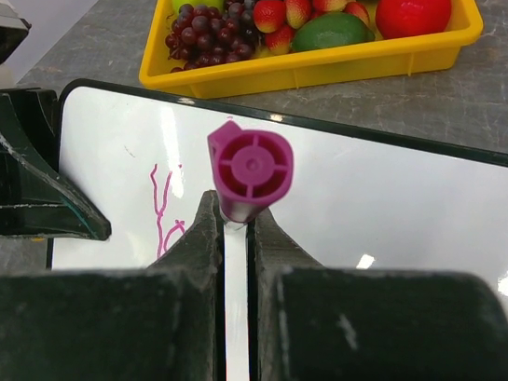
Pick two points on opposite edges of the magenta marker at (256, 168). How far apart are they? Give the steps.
Real size ≈ 1.5 cm
Edge pixels: (212, 175), (293, 164)
Apparent size = √((293 − 212)² + (175 − 164)²) = 82 px
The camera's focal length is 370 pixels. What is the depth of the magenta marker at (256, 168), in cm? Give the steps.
Distance from the camera = focal length × real size / apparent size = 370 × 1.5 / 82 = 6.8 cm
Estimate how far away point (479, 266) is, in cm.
16.1
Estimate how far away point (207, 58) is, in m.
0.459
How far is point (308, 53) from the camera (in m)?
0.386
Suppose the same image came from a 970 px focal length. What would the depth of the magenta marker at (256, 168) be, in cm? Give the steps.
Distance from the camera = focal length × real size / apparent size = 970 × 1.5 / 82 = 17.7 cm
